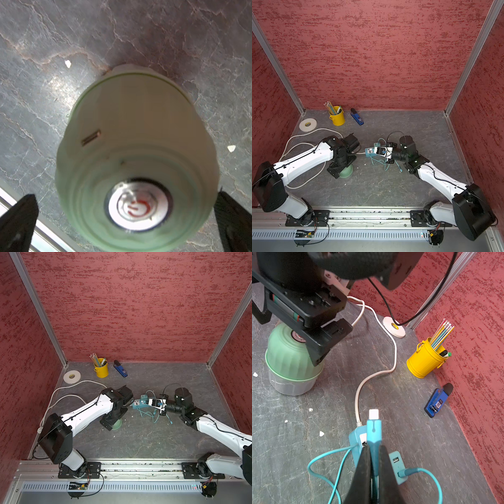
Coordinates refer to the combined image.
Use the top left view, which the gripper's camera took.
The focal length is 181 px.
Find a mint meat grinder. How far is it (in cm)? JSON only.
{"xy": [134, 135], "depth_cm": 7.1}
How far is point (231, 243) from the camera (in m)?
0.08
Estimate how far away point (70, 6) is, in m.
0.16
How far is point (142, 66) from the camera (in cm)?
17.2
